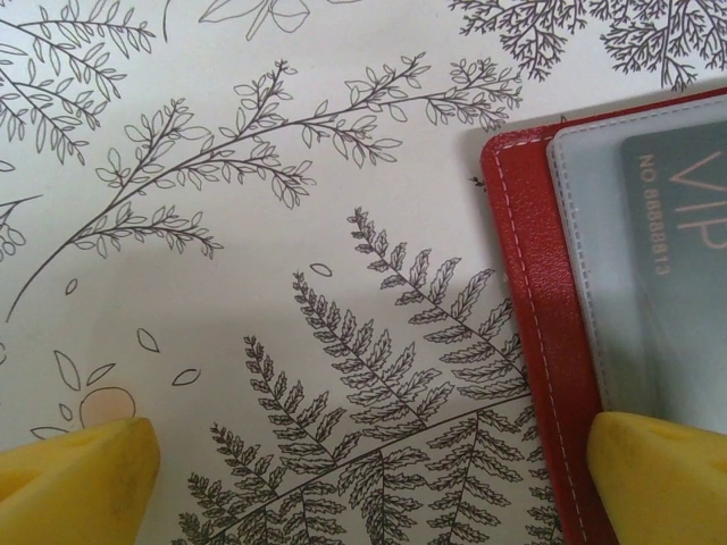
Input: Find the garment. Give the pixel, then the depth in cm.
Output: I can't tell, because I don't see any garment.
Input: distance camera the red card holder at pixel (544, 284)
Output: The red card holder at pixel (544, 284) lies at roughly 9.5 centimetres from the camera.
